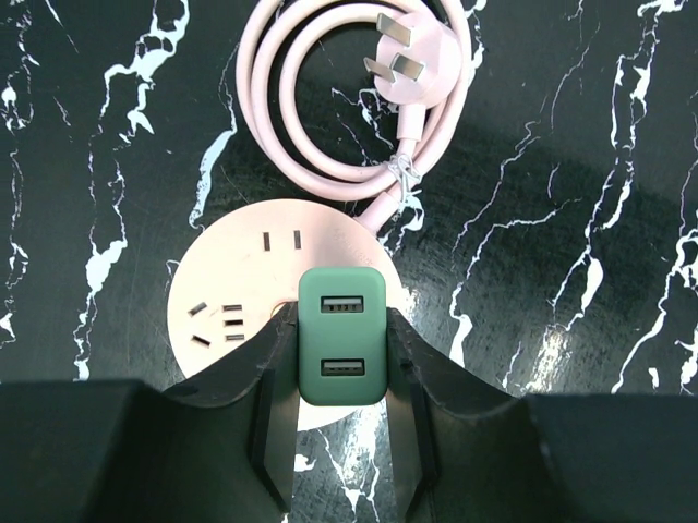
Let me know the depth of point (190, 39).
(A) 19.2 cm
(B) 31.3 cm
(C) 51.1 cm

(A)

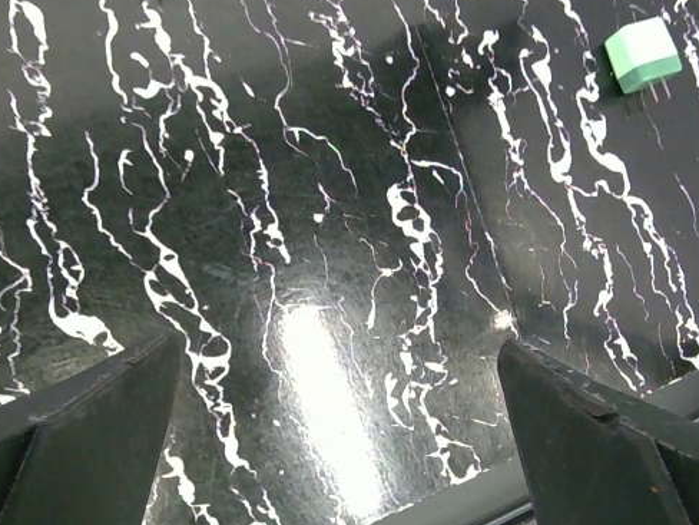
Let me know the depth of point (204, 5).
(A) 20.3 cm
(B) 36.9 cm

(B)

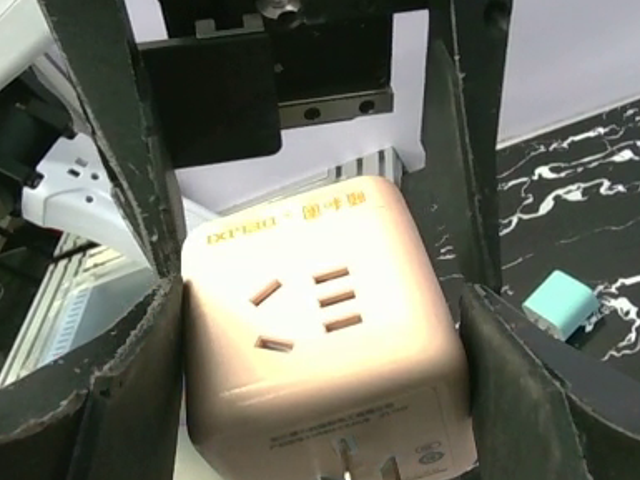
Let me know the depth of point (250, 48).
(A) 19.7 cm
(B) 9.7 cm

(A)

